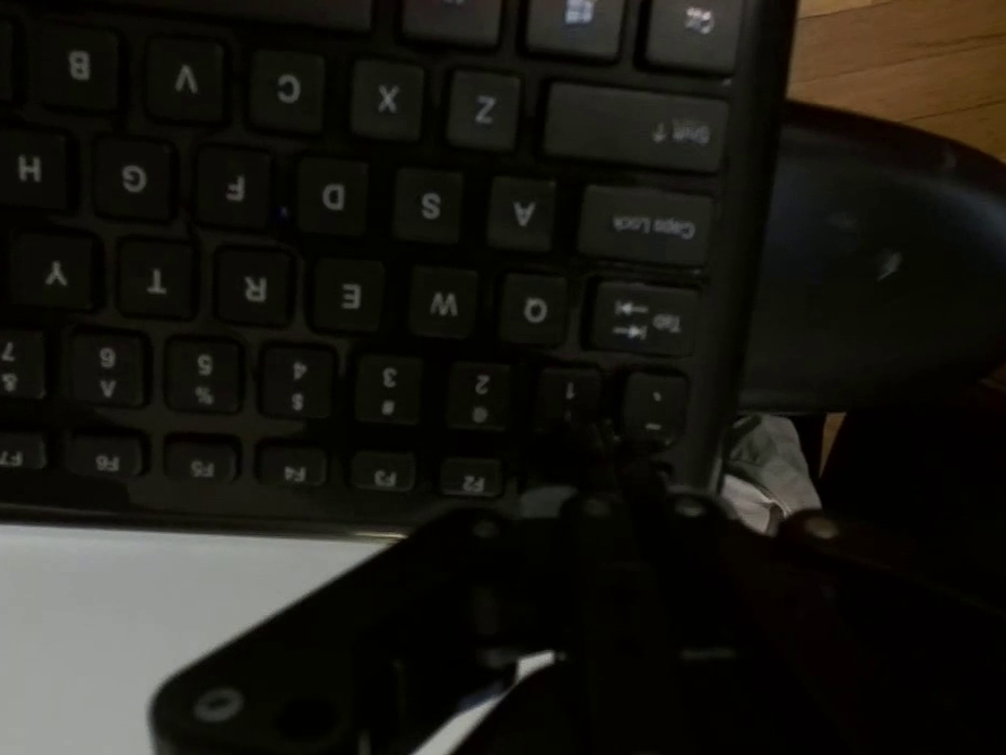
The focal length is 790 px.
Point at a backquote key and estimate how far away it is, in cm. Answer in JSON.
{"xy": [653, 406], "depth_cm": 17.1}
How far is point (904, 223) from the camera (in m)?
0.247
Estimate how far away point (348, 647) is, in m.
0.095
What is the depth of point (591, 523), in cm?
12.3
